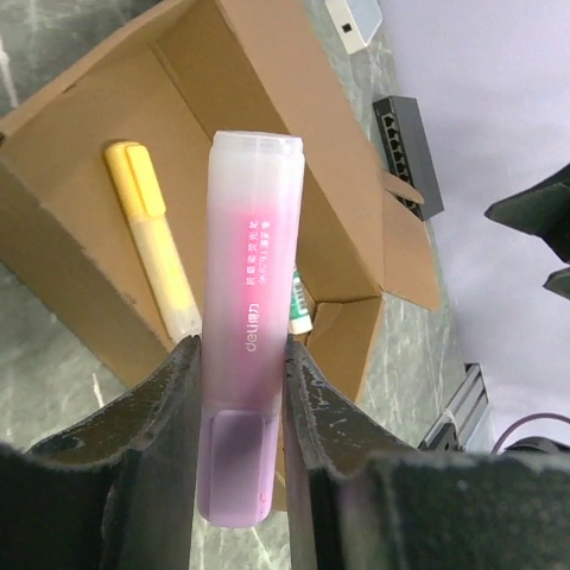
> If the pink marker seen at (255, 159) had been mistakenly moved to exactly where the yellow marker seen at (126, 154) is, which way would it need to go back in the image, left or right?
right
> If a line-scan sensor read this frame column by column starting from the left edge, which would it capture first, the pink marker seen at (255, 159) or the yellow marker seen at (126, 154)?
the yellow marker
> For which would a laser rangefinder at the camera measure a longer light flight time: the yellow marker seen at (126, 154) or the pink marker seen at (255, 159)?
the yellow marker
